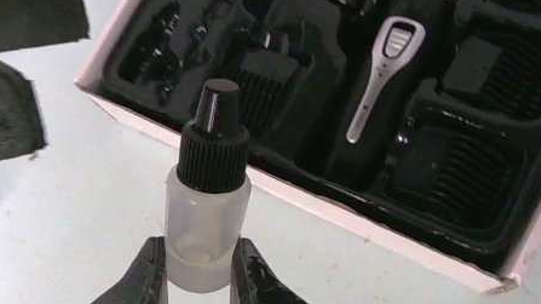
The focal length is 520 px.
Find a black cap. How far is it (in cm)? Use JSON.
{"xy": [216, 135], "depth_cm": 11.4}
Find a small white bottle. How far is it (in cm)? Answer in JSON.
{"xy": [208, 182], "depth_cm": 11.7}
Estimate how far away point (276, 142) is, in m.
0.293
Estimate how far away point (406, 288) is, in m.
0.300
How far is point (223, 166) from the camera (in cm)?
11.5
